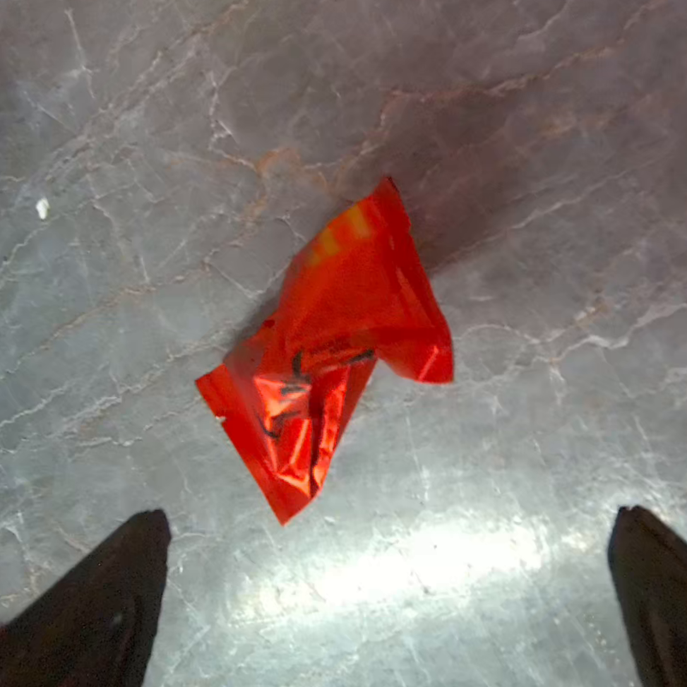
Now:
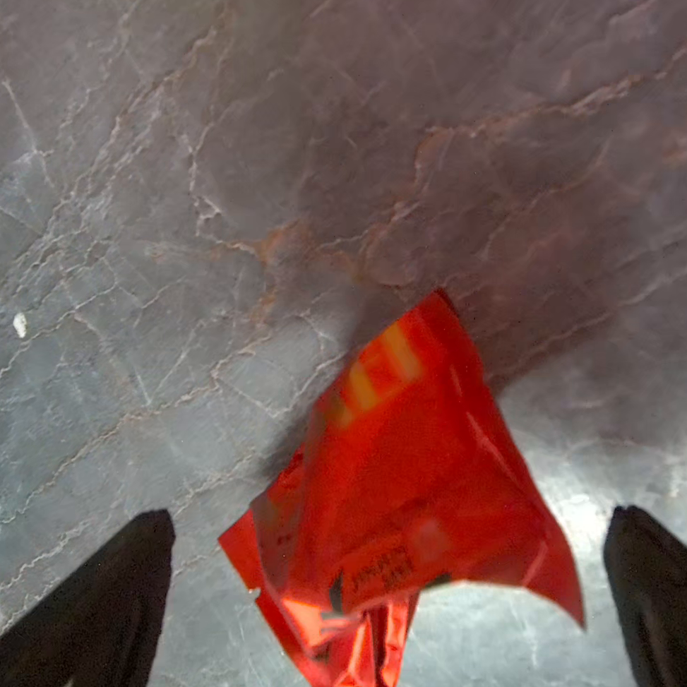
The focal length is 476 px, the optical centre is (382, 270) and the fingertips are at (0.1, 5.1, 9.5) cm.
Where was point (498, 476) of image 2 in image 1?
[412, 305]
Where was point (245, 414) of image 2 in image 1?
[227, 293]
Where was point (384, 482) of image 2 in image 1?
[336, 302]
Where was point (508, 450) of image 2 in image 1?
[421, 292]
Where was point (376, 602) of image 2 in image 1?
[324, 370]
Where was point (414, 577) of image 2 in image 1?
[351, 352]
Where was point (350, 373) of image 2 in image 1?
[320, 235]
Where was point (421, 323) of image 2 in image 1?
[373, 204]
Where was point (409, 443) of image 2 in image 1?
[356, 279]
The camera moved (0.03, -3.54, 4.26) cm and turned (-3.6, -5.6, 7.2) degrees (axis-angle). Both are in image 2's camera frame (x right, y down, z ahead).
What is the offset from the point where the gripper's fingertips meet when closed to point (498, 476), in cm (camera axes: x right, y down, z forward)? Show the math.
In image 1: (412, 305)
Lens distortion: small
Without the rotation = (412, 305) rotated by (3.6, 5.6, -7.2) degrees = (461, 268)
Parallax in y = 268 - 476 = -208 px
Pixels from centre = 268 - 270 = -2 px
Depth = (focal length × move down - pixels from centre × move ahead) / parallax = (476 × (-3.54) - (-2) × 4.26) / (-208) = (-1685.04 - (-8.52)) / (-208) = -1676.52 / (-208) = 8.1 cm
Right of the camera ≈ 2.0 cm
Down from the camera ≈ 3.3 cm
From the fingertips = (right, down, depth) - fingertips = (2.0, 3.3, 8.1) - (0.1, 5.1, 9.5) = (1.9, -1.8, -1.4) cm
Between the fingers? no
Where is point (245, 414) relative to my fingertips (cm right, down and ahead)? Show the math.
In image 1: (227, 293)
Lens distortion: small
Without the rotation = (227, 293) rotated by (3.6, 5.6, -7.2) degrees = (279, 279)
Parallax in y = 279 - 414 = -135 px
Pixels from centre = 279 - 270 = 9 px
Depth = (focal length × move down - pixels from centre × move ahead) / parallax = (476 × (-3.54) - 9 × 4.26) / (-135) = (-1685.04 - 38.34) / (-135) = -1723.38 / (-135) = 12.8 cm
Right of the camera ≈ -3.7 cm
Down from the camera ≈ 3.6 cm
From the fingertips = (right, down, depth) - fingertips = (-3.7, 3.6, 12.8) - (0.1, 5.1, 9.5) = (-3.8, -1.5, 3.3) cm
Between the fingers? no
